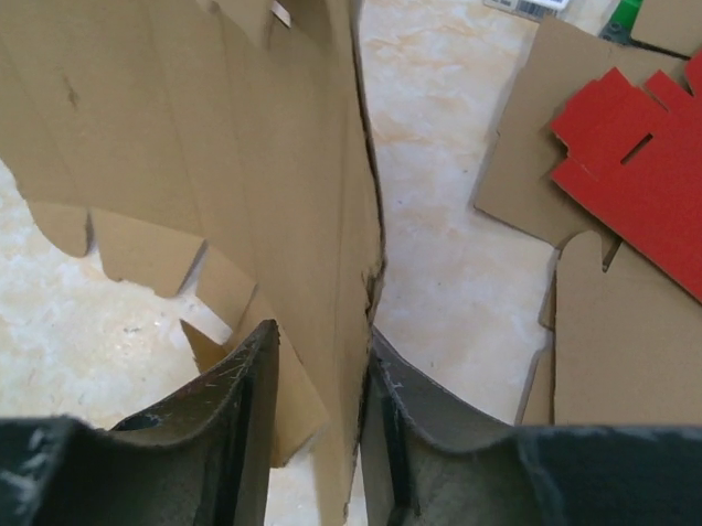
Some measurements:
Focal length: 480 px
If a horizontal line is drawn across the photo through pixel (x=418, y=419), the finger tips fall above it.
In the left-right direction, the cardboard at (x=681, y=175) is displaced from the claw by 0.238 meters to the right.
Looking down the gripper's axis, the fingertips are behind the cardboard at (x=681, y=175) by 0.166 meters.
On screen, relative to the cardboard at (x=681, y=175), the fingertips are lower.
